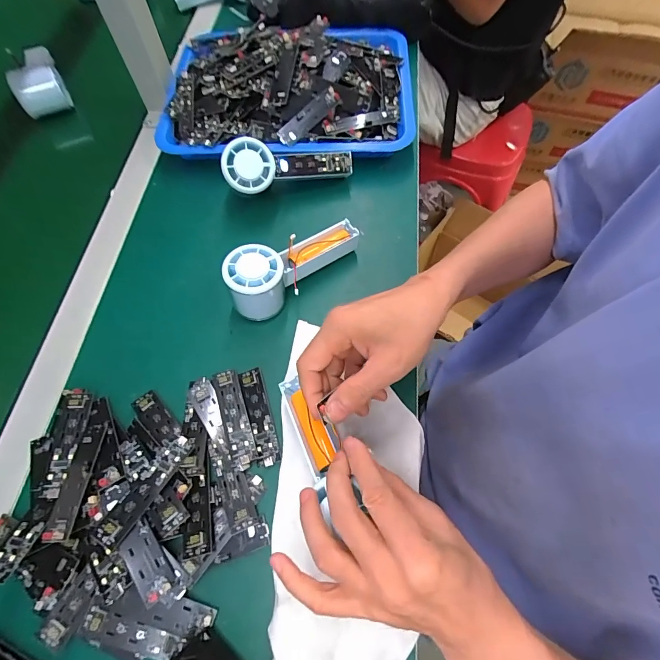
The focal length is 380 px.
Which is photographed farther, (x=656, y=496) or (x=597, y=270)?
(x=597, y=270)

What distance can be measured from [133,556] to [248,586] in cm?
9.2

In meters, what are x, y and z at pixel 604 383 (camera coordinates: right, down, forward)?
(0.163, 0.032, 0.224)

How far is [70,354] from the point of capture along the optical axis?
39.1 centimetres

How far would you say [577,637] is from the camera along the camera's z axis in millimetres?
296

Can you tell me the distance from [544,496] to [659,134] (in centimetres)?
27.5

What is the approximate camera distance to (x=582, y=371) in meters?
0.24

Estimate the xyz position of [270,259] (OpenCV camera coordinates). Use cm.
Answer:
(-5.7, -6.8, 36.1)

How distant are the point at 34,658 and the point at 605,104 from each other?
5.148 feet

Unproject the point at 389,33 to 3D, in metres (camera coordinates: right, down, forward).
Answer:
(0.090, -0.444, 0.563)

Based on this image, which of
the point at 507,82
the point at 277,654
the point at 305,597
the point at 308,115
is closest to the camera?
the point at 305,597

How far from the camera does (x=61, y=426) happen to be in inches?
13.47

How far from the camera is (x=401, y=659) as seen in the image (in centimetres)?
27.1

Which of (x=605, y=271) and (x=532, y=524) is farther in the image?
(x=532, y=524)

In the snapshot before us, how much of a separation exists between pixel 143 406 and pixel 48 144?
50.9cm

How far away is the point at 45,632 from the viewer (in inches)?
10.83

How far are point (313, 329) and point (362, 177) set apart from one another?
218mm

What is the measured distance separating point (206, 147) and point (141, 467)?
37.2 centimetres

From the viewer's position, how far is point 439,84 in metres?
0.80

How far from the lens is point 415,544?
21.9cm

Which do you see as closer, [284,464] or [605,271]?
[605,271]

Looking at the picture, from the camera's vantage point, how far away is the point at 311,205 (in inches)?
18.71

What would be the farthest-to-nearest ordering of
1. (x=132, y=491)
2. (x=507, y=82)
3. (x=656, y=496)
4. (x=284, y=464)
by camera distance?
(x=507, y=82)
(x=284, y=464)
(x=132, y=491)
(x=656, y=496)
